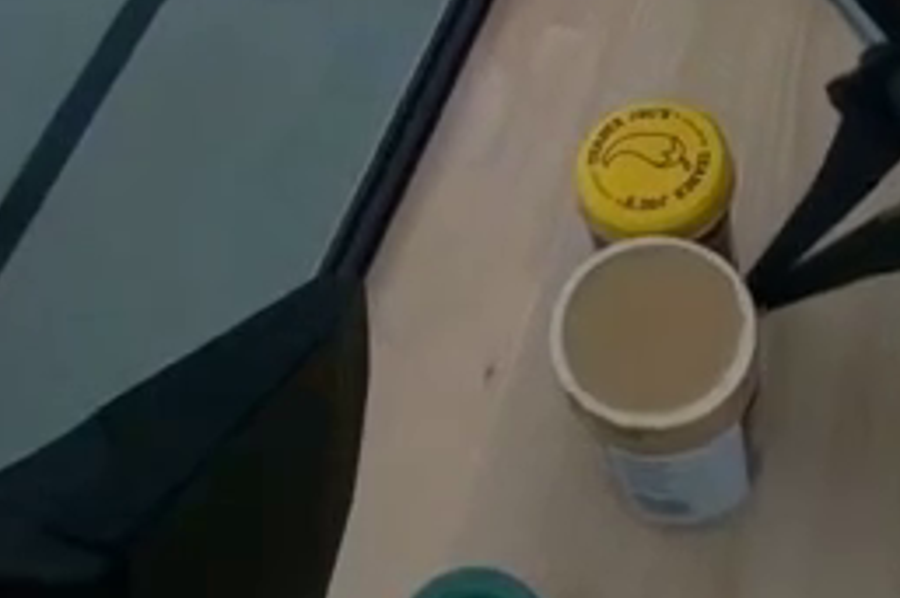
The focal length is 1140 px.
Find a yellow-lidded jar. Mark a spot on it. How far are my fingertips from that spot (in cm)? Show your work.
Where the fingertips would meet: pixel (655, 335), depth ≈ 11.0 cm
Yellow-lidded jar: pixel (656, 173), depth ≈ 34.6 cm
Ahead = object depth − fingertip depth = 34.6 − 11.0 = 23.6 cm
Right of the fingertips ≈ 2.2 cm
Down from the fingertips ≈ -0.8 cm
Total distance = √(ahead² + right² + down²) = √(23.6² + 2.2² + (-0.8)²) = 23.7 cm
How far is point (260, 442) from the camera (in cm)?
7.7
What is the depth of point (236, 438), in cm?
7.3
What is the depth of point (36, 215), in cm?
171.1
